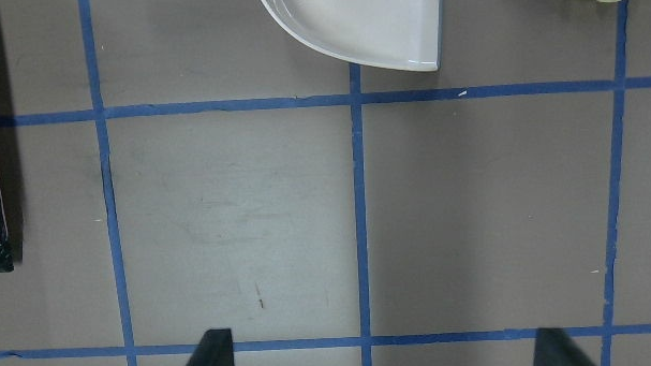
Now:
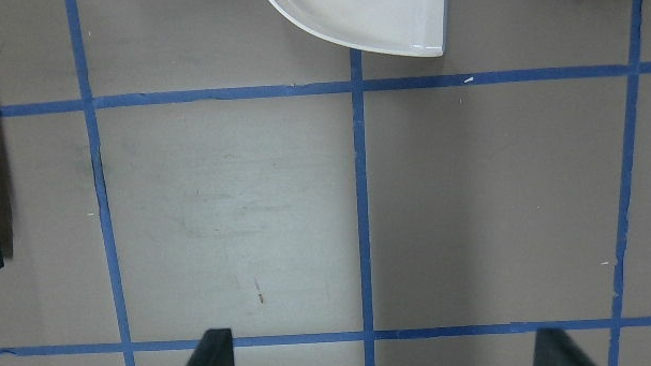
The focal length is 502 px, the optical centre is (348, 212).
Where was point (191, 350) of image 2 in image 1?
[192, 352]
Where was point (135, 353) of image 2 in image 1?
[138, 357]
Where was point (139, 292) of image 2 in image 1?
[144, 296]
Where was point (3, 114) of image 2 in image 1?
[18, 123]
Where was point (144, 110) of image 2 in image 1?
[152, 120]
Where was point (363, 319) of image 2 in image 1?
[360, 325]
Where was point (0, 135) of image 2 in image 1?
[14, 143]
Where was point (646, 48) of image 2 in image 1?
[631, 65]
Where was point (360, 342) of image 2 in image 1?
[358, 348]
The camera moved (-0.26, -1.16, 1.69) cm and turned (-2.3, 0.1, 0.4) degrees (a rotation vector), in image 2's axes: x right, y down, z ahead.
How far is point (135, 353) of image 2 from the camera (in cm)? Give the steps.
Match in image 1: (138, 357)
Lens distortion: small
Without the rotation = (138, 357) rotated by (2.3, -0.1, -0.4) degrees = (140, 337)
Shift in y = 337 - 353 = -16 px
Pixels from centre = 337 - 212 = 125 px
Depth = (focal length × move down - pixels from centre × move ahead) / shift = (502 × (-1.16) - 125 × 1.69) / (-16) = (-582.32 - 211.25) / (-16) = -793.57 / (-16) = 49.6 cm
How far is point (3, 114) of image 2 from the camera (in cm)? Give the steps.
Match in image 1: (18, 123)
Lens distortion: small
Without the rotation = (18, 123) rotated by (2.3, -0.1, -0.4) degrees = (13, 104)
Shift in x = 13 - 3 = 10 px
Pixels from centre = 13 - 348 = -335 px
Depth = (focal length × move right - pixels from centre × move ahead) / shift = (502 × (-0.26) - (-335) × 1.69) / 10 = (-130.52 - (-566.15)) / 10 = 435.63 / 10 = 43.6 cm
